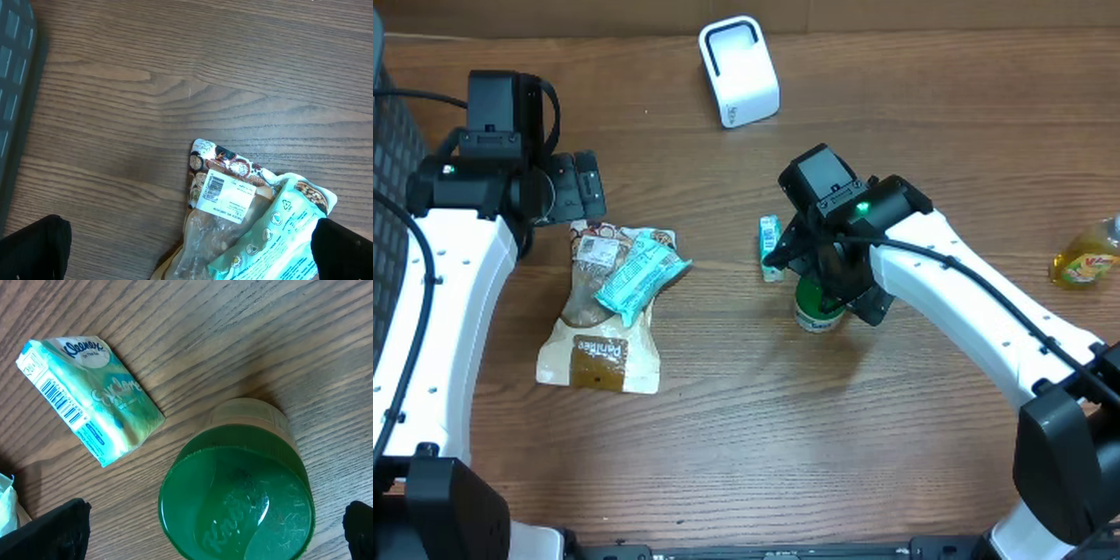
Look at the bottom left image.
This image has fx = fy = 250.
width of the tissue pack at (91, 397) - 2.0 inches
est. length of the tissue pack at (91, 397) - 3.0 inches
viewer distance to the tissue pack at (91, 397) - 5.4 inches
